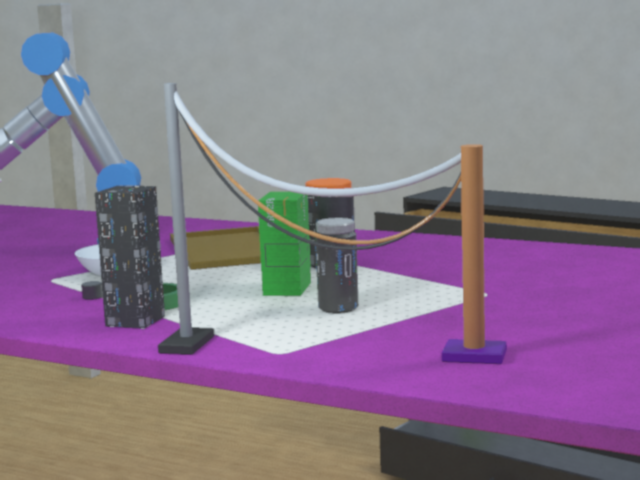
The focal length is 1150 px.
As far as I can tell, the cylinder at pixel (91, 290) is one hundred eighty-nine centimetres from the camera.
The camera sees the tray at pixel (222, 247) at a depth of two hundred twenty-five centimetres.
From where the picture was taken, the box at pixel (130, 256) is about one hundred sixty-eight centimetres away.
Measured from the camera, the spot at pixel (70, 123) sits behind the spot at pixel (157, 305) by forty-five centimetres.
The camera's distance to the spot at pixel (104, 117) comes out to four hundred sixty-one centimetres.
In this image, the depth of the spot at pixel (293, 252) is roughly one hundred eighty-five centimetres.
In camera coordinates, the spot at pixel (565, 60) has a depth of four hundred seventy-seven centimetres.
